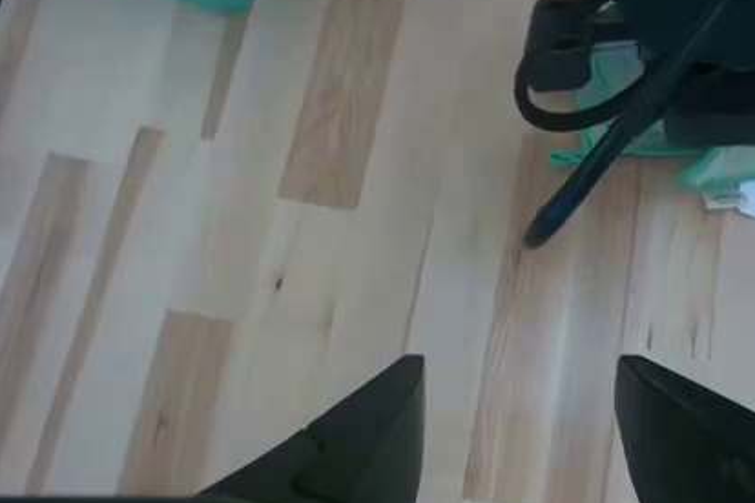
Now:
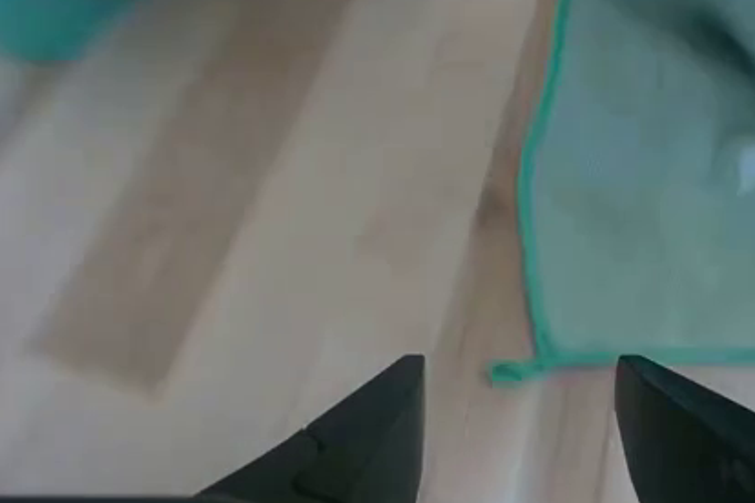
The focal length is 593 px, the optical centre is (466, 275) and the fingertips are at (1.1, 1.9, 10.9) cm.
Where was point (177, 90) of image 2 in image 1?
[321, 14]
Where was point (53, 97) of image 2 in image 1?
[247, 33]
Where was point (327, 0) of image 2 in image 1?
out of view
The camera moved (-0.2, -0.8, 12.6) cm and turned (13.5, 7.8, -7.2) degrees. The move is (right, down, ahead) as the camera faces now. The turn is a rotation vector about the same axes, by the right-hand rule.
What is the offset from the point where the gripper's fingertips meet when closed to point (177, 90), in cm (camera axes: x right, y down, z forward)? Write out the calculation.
Same point in image 1: (321, 14)
Lens distortion: small
Corrected for the turn = (321, 14) rotated by (-13.5, -7.8, 7.2) degrees = (271, 141)
Shift in x = 271 - 177 = 94 px
Pixels from centre = 271 - 466 = -195 px
Depth = (focal length * move right - pixels from centre * move ahead) / shift = (593 * (-0.2) - (-195) * 12.6) / 94 = (-118.6 - (-2457)) / 94 = 2338.4 / 94 = 24.9 cm
Right of the camera = (x - centre x) * depth / focal length = (177 - 466) * 24.9 / 593 = -12.1 cm
Down from the camera = (y - centre y) * depth / focal length = (90 - 275) * 24.9 / 593 = -7.8 cm
Offset = (right, down, depth) - fingertips = (-12.1, -7.8, 24.9) - (1.1, 1.9, 10.9) = (-13.2, -9.7, 14.0) cm
Between the fingers? no
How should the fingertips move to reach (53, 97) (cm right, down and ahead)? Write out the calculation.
Same point in image 1: (247, 33)
Lens distortion: small
Corrected for the turn = (247, 33) rotated by (-13.5, -7.8, 7.2) degrees = (193, 146)
Shift in x = 193 - 53 = 140 px
Pixels from centre = 193 - 466 = -273 px
Depth = (focal length * move right - pixels from centre * move ahead) / shift = (593 * (-0.2) - (-273) * 12.6) / 140 = (-118.6 - (-3439.8)) / 140 = 3321.2 / 140 = 23.7 cm
Right of the camera ≈ -16.7 cm
Down from the camera ≈ -7.2 cm
Offset = (right, down, depth) - fingertips = (-16.7, -7.2, 23.7) - (1.1, 1.9, 10.9) = (-17.8, -9.1, 12.8) cm
Between the fingers? no
